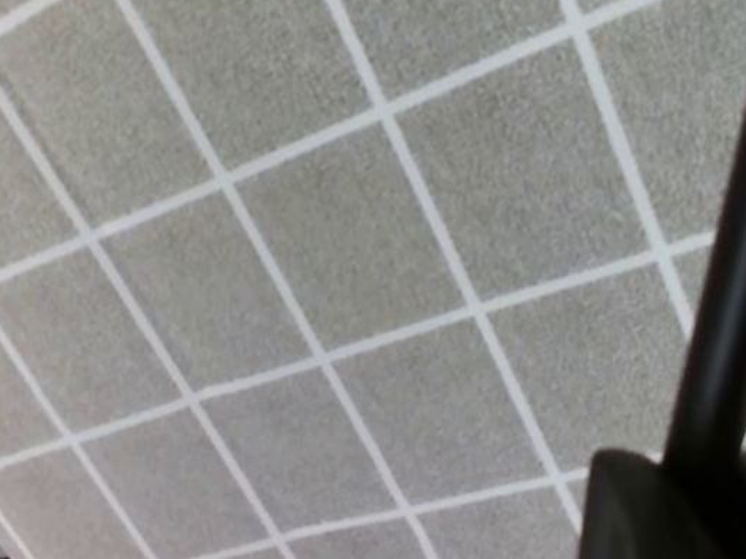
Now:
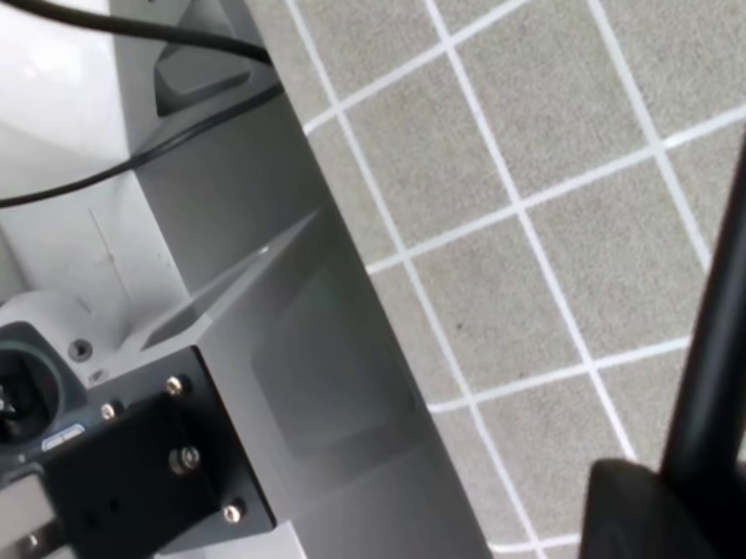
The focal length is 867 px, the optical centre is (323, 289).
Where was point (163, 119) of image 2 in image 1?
out of view
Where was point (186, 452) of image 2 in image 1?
out of view
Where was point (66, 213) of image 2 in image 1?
out of view
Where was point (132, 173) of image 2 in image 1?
out of view
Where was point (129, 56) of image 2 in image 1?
out of view
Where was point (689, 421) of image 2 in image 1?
on the gripper
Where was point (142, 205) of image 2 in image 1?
out of view
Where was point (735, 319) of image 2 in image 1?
on the gripper
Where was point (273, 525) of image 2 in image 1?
out of view
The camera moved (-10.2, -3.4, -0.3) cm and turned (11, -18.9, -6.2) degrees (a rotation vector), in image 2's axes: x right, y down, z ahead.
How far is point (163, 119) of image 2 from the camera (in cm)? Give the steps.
Same point in image 1: out of view, so can't triangulate
Depth ≈ 41.5 cm
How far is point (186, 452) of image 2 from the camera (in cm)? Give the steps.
Same point in image 1: out of view, so can't triangulate
Depth ≈ 29.0 cm
